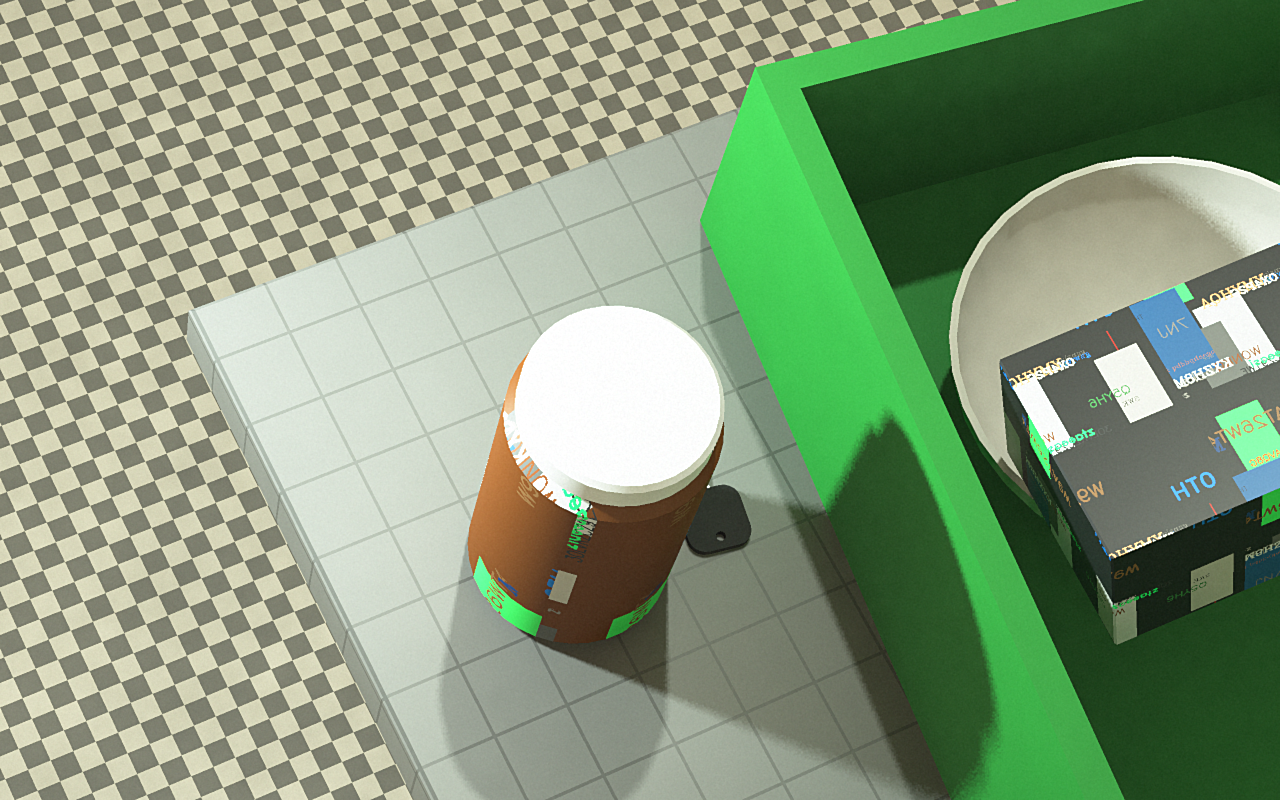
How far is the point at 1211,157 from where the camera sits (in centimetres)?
135.5

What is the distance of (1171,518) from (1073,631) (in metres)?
0.144

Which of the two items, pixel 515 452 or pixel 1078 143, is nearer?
pixel 515 452

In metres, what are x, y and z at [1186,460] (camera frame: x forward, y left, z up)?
(1.123, -0.195, -0.022)

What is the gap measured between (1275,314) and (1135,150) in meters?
0.214

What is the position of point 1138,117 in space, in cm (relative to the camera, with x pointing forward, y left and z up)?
(134.4, -21.2, 12.0)

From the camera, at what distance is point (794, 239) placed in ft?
3.961

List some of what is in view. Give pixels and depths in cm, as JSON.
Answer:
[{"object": "jar", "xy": [595, 473], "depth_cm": 108.9}]

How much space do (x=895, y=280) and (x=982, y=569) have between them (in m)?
0.214

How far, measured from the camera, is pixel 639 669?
1.213 meters

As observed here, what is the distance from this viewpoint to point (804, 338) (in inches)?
48.26

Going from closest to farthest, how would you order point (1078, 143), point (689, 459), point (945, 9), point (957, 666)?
point (689, 459) → point (957, 666) → point (1078, 143) → point (945, 9)

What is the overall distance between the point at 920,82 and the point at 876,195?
0.301ft

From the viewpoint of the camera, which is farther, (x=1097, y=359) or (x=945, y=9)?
(x=945, y=9)

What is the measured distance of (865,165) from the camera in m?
1.283

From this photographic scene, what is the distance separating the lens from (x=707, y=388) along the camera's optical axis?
1110 millimetres

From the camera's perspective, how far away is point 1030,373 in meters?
1.152

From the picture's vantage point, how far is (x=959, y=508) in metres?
1.129
